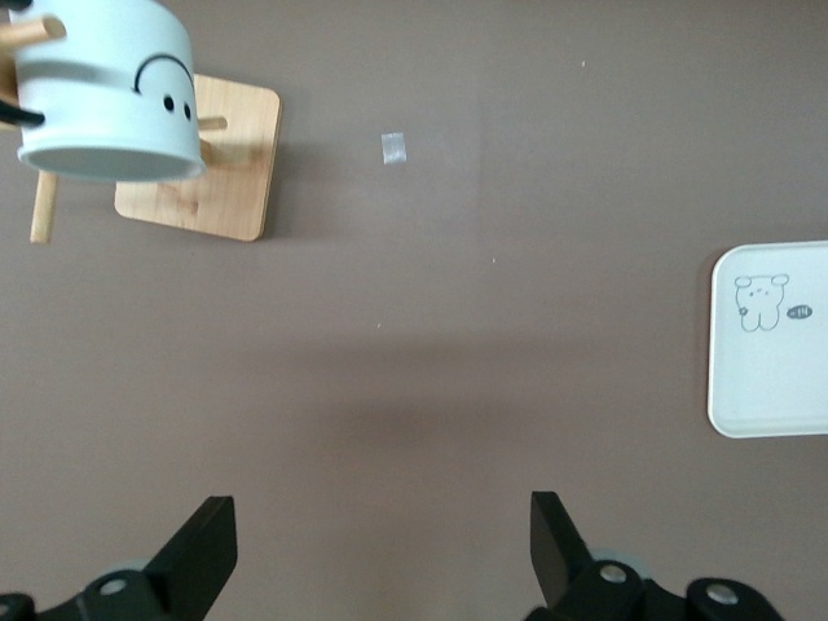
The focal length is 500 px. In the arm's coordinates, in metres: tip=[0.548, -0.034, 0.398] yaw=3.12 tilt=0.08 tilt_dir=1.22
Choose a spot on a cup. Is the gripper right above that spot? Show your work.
Cup: pixel (105, 113)
Spot straight below the gripper: (418, 311)
Error right in the image ~ -0.152 m
Error up in the image ~ 0.153 m
Image right, in the arm's axes = (cos(yaw), sin(yaw)) = (cos(3.12), sin(3.12)) = (-1.000, 0.022)
Image up, in the arm's axes = (-sin(yaw), cos(yaw)) = (-0.022, -1.000)
Move = error right * image right + error up * image up = -0.152 * (-1.000, 0.022) + 0.153 * (-0.022, -1.000) = (0.149, -0.156) m
New position = tip + move = (0.548, -0.034) + (0.149, -0.156) = (0.697, -0.190) m
Distance to move = sqrt(0.149**2 + (-0.156)**2) = 0.216 m
Lined up (within 0.02 m)? 0.216 >= 0.02, so no
